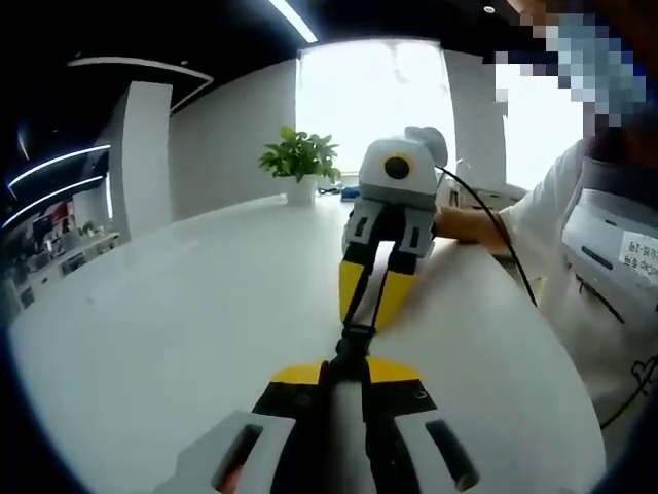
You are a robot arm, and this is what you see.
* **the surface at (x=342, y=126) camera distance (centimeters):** 205.0
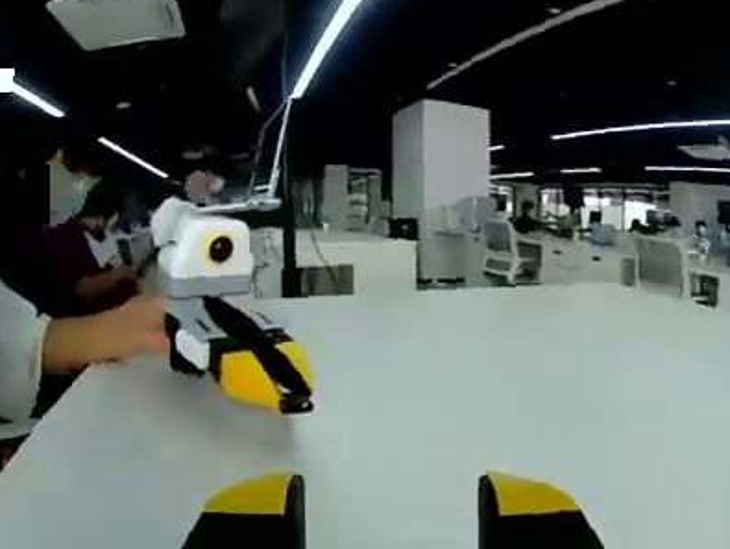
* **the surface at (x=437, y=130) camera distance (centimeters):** 485.8
